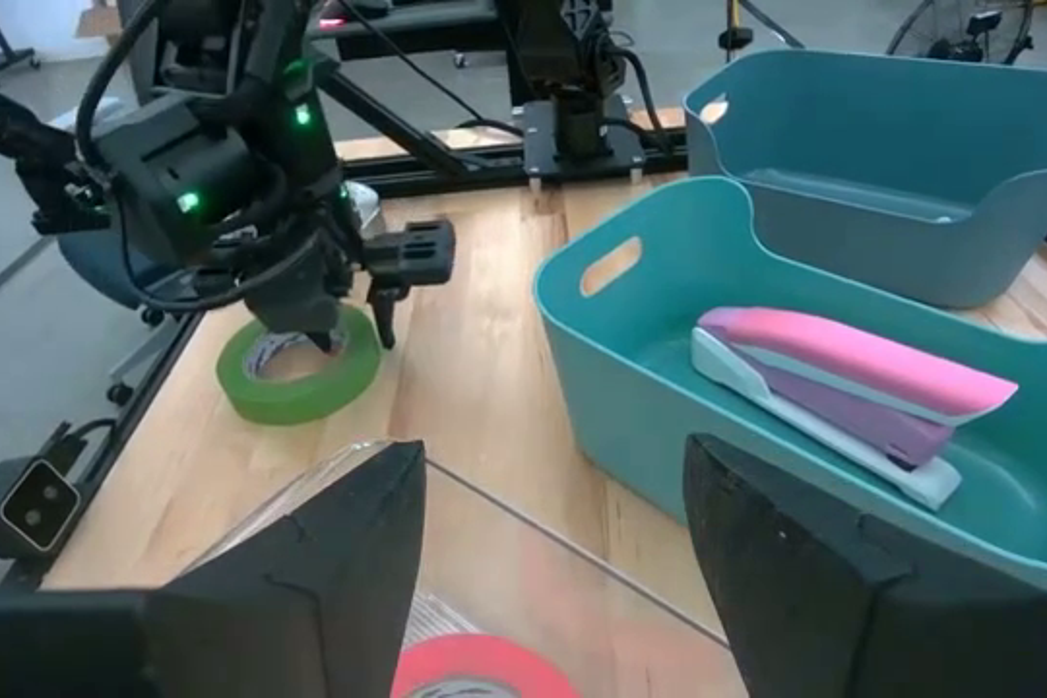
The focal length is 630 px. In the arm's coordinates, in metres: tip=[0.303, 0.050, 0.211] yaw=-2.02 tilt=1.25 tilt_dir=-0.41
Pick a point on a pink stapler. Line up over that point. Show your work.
Pink stapler: at (846, 379)
Spot straight below the gripper: below the image
Error right in the image: about 0.160 m
Error up in the image: about 0.185 m
Image right, in the arm's axes = (cos(yaw), sin(yaw)) = (cos(-2.02), sin(-2.02)) = (-0.434, -0.901)
Image up, in the arm's axes = (-sin(yaw), cos(yaw)) = (0.901, -0.434)
Move = error right * image right + error up * image up = 0.160 * (-0.434, -0.901) + 0.185 * (0.901, -0.434) = (0.097, -0.224) m
New position = tip + move = (0.303, 0.050) + (0.097, -0.224) = (0.400, -0.174) m
Distance to move = sqrt(0.097^2 + (-0.224)^2) = 0.244 m
Lined up before the move (within 0.02 m)? 0.244 >= 0.02, so no
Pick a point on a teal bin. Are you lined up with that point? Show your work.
Teal bin: at (638, 408)
Spot straight below the gripper: below the image
Error right in the image: about 0.039 m
Error up in the image: about 0.142 m
Image right, in the arm's axes = (cos(yaw), sin(yaw)) = (cos(-2.02), sin(-2.02)) = (-0.434, -0.901)
Image up, in the arm's axes = (-sin(yaw), cos(yaw)) = (0.901, -0.434)
Move = error right * image right + error up * image up = 0.039 * (-0.434, -0.901) + 0.142 * (0.901, -0.434) = (0.111, -0.097) m
New position = tip + move = (0.303, 0.050) + (0.111, -0.097) = (0.414, -0.047) m
Distance to move = sqrt(0.111^2 + (-0.097)^2) = 0.147 m
Lined up (within 0.02 m)? 0.147 >= 0.02, so no
